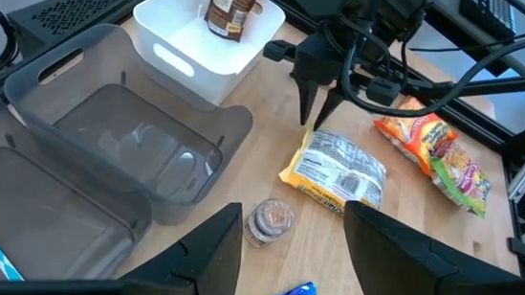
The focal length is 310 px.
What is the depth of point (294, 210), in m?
0.39
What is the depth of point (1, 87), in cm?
32.2
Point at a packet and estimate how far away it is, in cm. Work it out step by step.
Pixel: (333, 171)
Edges: (298, 150), (381, 200)
Span in pixels = sqrt((381 - 298)^2 + (200 - 150)^2) = 97 px
Real span: about 13.2 cm
Distance = focal length * real span / span in pixels = 310 * 13.2 / 97 = 42.2 cm
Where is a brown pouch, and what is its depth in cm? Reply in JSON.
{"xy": [223, 13], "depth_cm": 47.0}
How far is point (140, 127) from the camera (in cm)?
37.1
